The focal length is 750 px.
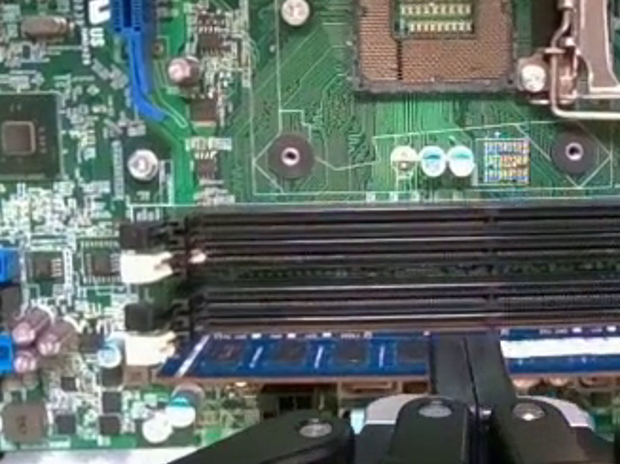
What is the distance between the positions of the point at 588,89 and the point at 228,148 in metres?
0.096

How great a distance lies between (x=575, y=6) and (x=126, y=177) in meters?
0.126

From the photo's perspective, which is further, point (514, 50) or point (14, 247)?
point (14, 247)

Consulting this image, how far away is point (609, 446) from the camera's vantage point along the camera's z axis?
112 millimetres

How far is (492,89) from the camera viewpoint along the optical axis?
0.620 feet

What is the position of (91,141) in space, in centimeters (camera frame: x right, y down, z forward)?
(-5.7, -2.5, 20.6)

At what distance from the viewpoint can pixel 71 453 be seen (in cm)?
23.5

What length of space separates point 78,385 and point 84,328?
0.054 ft

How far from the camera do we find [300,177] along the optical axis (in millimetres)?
201

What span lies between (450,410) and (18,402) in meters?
0.143

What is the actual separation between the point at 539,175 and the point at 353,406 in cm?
7.7

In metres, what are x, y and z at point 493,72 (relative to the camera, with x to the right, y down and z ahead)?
(0.048, -0.041, 0.189)

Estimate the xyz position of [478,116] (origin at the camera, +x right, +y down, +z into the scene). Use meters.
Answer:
(0.045, -0.031, 0.193)

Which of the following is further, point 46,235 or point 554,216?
point 46,235

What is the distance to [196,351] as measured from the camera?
0.198m

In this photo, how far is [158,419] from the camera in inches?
8.64

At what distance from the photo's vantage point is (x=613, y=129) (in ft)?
0.619

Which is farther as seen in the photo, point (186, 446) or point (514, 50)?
point (186, 446)

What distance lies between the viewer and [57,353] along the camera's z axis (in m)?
0.219

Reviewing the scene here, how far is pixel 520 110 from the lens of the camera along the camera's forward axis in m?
0.191

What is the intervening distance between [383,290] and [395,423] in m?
0.077
